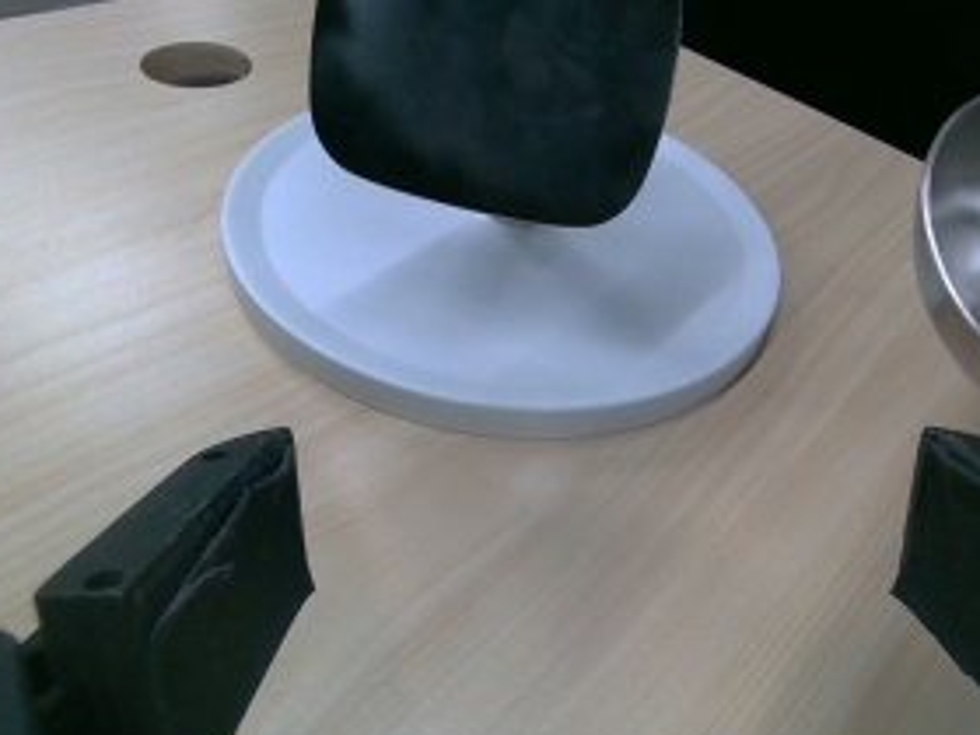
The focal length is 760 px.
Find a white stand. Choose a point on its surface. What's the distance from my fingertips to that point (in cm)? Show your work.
Where the fingertips would meet: at (593, 470), depth ≈ 11.4 cm
White stand: at (495, 327), depth ≈ 24.5 cm
Forward = object depth - fingertip depth = 24.5 - 11.4 = 13.1 cm
Right of the fingertips ≈ -2.1 cm
Down from the fingertips ≈ -3.7 cm
Distance = √(forward² + right² + down²) = √(13.1² + (-2.1)² + (-3.7)²) = 13.8 cm
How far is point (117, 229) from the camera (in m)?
0.27
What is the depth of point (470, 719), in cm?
17.1
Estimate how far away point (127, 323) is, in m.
0.24
